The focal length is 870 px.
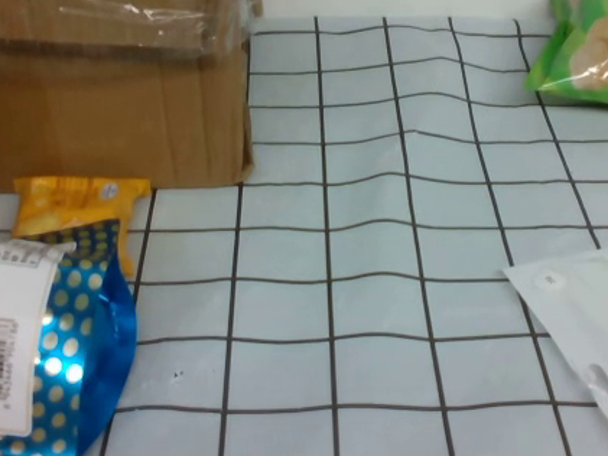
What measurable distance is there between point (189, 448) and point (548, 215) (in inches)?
9.71

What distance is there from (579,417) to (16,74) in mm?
309

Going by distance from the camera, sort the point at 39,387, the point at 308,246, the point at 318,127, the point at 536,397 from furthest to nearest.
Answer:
the point at 318,127 → the point at 308,246 → the point at 536,397 → the point at 39,387

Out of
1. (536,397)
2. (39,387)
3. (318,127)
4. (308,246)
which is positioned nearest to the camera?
(39,387)

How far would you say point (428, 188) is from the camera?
1.672 feet

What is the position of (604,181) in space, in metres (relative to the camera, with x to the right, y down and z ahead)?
(0.180, -0.028, 0.523)

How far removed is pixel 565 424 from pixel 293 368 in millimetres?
125

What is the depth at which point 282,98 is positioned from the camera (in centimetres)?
57.2

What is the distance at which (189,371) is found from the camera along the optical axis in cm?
40.2

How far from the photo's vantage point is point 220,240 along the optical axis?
469 mm

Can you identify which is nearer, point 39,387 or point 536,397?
point 39,387

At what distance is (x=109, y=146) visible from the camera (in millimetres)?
468

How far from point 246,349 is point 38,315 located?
4.06 inches

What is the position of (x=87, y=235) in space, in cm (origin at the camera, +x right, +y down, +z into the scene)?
(-9.9, 0.4, 40.5)

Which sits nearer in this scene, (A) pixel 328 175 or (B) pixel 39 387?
(B) pixel 39 387

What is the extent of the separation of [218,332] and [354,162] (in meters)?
0.15

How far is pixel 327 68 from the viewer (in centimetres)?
60.1

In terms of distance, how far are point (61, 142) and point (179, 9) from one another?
0.11m

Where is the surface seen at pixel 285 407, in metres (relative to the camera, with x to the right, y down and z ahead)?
(-0.008, 0.080, 0.389)

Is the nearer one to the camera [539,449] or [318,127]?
[539,449]

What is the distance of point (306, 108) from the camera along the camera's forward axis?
22.23 inches

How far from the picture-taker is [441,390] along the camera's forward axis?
39.9cm

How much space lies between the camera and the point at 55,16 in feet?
1.32
